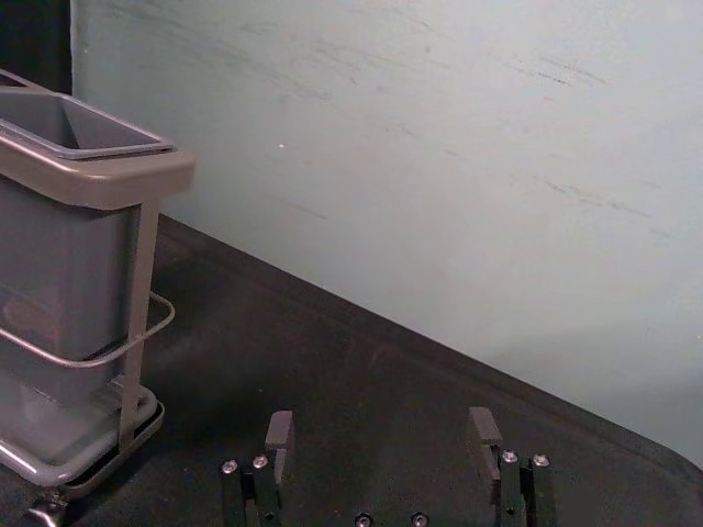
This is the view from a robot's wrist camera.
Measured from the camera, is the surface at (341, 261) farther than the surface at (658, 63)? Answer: Yes.
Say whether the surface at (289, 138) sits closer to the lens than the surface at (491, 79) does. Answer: No.
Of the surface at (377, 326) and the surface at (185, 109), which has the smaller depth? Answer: It looks like the surface at (377, 326) is nearer.
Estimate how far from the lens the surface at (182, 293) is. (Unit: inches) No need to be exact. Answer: About 15in from the camera.
